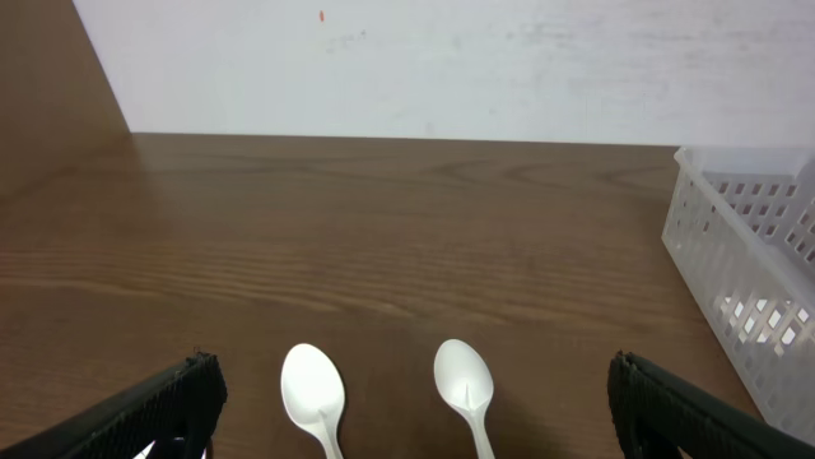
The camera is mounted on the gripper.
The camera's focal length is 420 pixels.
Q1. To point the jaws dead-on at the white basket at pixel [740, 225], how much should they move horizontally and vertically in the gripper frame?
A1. Right by 8.5 inches; down by 1.7 inches.

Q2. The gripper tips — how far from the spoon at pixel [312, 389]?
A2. 7.6 inches.

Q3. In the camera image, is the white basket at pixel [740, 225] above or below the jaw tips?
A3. Above.

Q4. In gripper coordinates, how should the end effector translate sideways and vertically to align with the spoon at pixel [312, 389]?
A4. Left by 2.5 inches; down by 5.4 inches.

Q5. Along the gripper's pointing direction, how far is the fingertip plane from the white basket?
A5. 6.8 inches.

